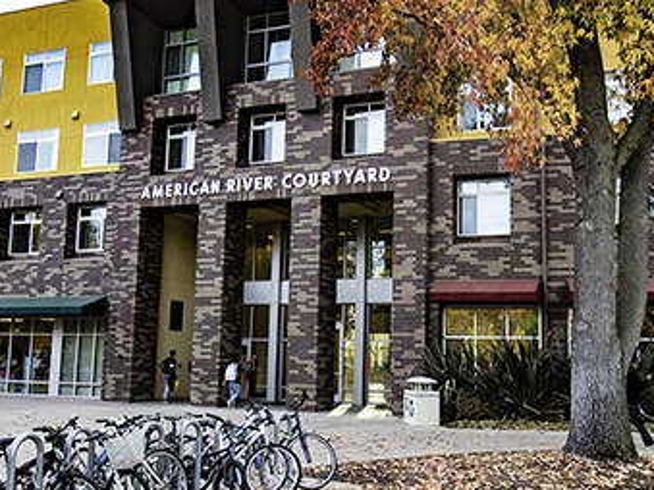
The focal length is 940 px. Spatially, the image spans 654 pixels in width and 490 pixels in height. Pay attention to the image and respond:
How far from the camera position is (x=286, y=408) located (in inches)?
1049

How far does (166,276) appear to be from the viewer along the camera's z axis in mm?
31666

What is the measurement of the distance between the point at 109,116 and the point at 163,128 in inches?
112

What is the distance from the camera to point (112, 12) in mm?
29770

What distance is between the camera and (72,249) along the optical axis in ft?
106

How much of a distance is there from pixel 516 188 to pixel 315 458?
13.4 metres

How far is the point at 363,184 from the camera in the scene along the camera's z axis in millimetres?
26251

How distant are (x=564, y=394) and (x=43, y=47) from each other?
74.0 ft

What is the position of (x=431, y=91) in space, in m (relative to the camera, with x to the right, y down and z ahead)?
(1.66, -2.44, 14.71)

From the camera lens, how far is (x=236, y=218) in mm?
29238

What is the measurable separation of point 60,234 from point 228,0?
9938mm

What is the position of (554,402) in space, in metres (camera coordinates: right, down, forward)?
(5.41, 3.69, 22.34)

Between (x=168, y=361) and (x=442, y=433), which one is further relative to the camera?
(x=168, y=361)

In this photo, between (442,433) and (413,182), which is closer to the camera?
(442,433)

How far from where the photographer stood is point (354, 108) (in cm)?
2744

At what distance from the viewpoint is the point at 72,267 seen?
104 feet

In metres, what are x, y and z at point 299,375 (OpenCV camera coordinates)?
(-0.74, 3.64, 26.89)

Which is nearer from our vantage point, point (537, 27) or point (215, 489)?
point (215, 489)

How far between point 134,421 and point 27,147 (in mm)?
26583

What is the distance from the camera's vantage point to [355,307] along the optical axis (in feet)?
93.1

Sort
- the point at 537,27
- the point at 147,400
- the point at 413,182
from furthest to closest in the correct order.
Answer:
the point at 147,400 > the point at 413,182 > the point at 537,27

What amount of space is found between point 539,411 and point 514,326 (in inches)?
121

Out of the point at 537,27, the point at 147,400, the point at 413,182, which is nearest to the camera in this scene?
the point at 537,27
